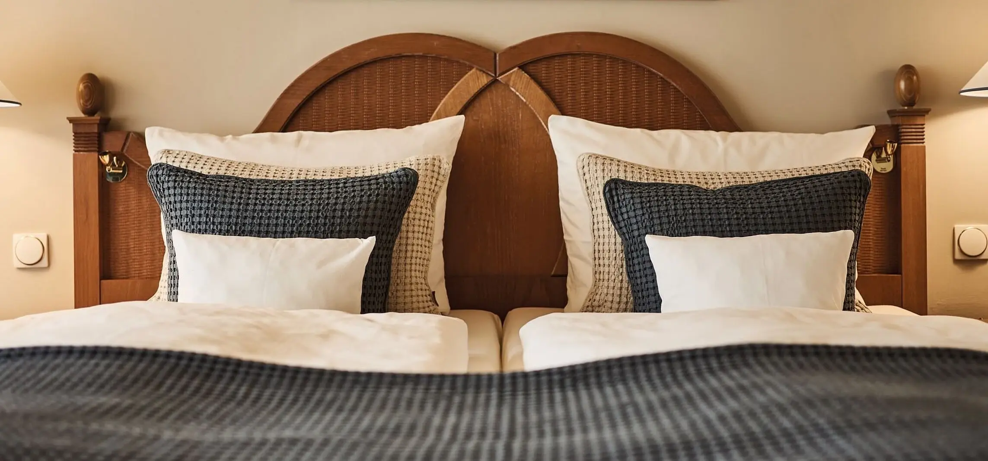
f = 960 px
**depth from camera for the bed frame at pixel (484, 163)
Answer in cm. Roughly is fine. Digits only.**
220

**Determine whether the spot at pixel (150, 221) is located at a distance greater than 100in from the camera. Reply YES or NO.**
NO.

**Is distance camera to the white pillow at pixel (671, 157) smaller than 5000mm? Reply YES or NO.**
YES.

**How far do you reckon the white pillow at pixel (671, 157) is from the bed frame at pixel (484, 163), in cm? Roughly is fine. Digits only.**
42

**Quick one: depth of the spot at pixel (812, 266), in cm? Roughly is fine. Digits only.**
172

